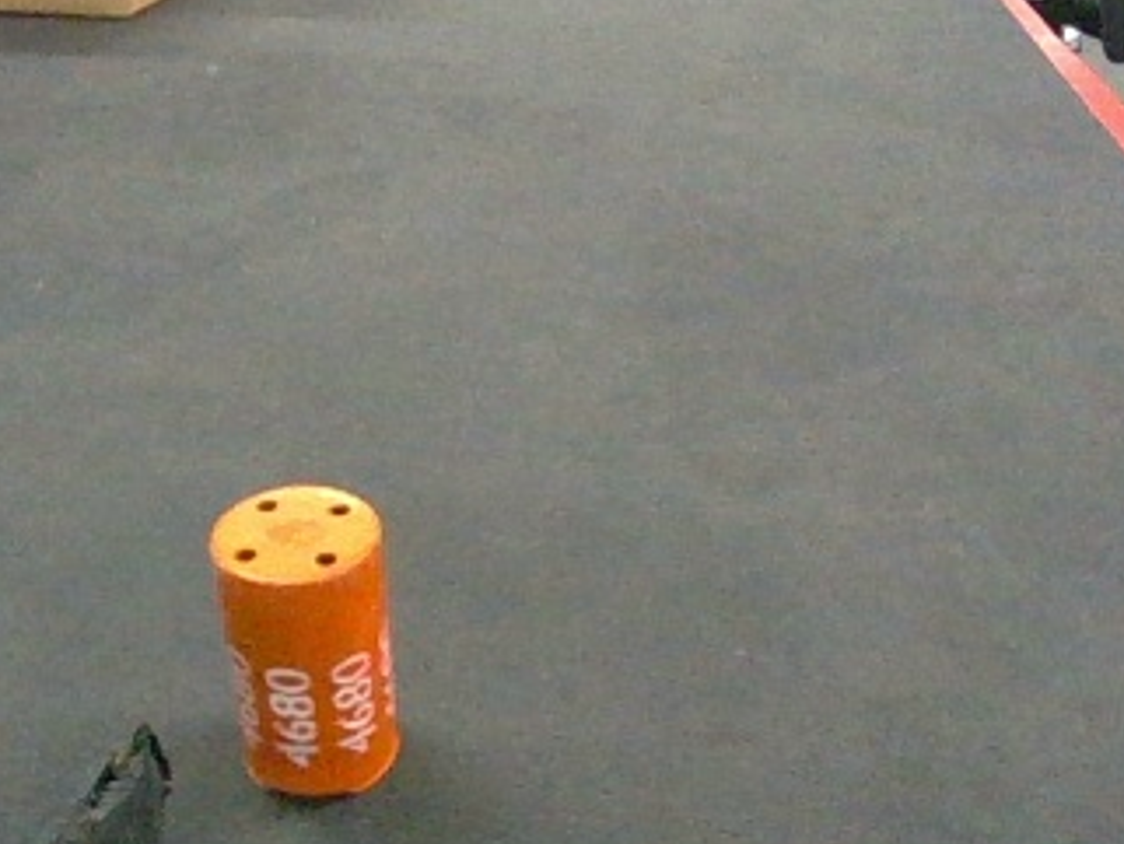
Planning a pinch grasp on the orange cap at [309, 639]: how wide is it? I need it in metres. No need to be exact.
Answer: My estimate is 0.04 metres.
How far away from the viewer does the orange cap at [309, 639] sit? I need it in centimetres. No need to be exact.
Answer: Its depth is about 36 centimetres.
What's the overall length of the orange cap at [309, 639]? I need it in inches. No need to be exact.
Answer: I'd put the orange cap at [309, 639] at 3 inches.
